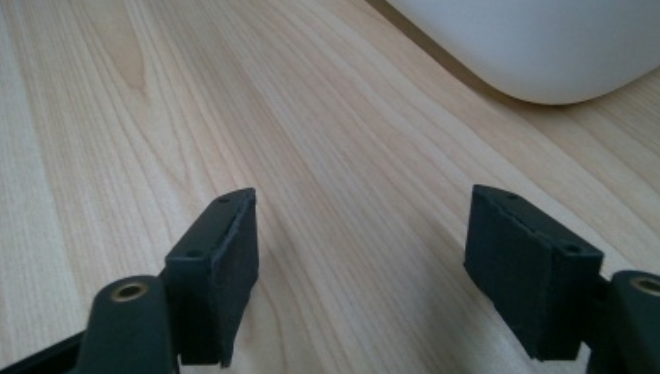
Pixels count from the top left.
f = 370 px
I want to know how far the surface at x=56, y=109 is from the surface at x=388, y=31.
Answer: ~0.136 meters
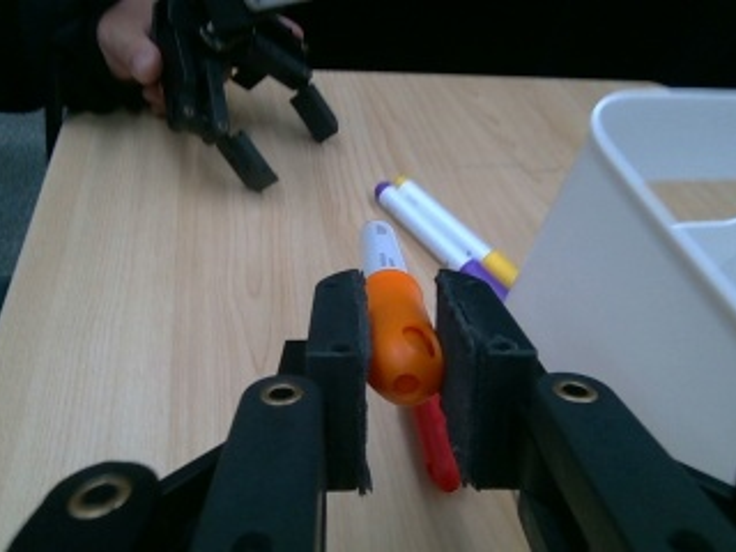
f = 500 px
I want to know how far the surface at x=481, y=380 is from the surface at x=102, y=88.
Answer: ~0.372 meters
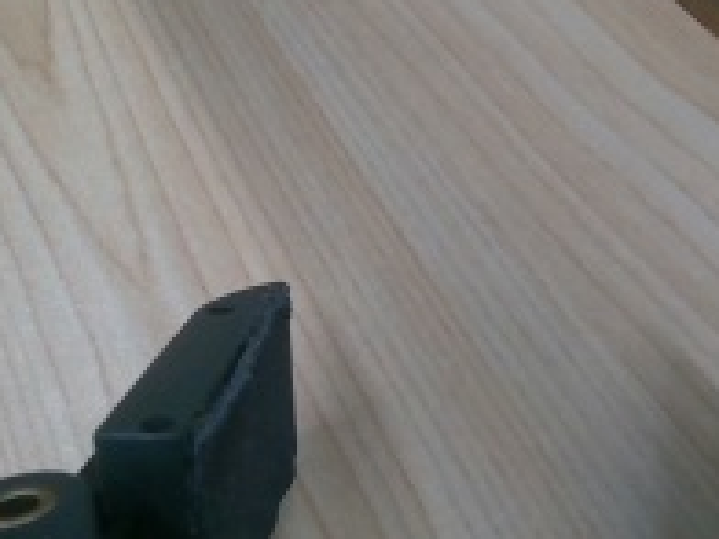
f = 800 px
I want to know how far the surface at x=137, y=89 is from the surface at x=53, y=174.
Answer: ~0.021 meters
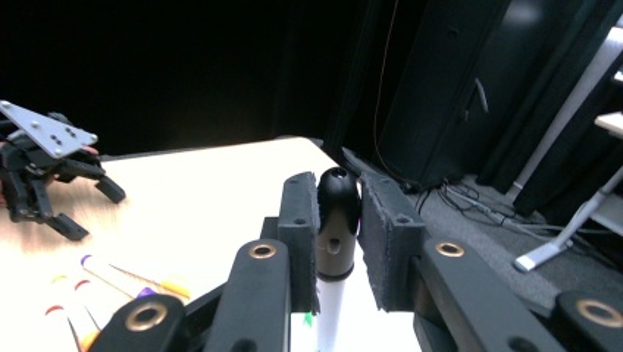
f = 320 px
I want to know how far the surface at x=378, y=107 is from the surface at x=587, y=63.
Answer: ~1.099 meters
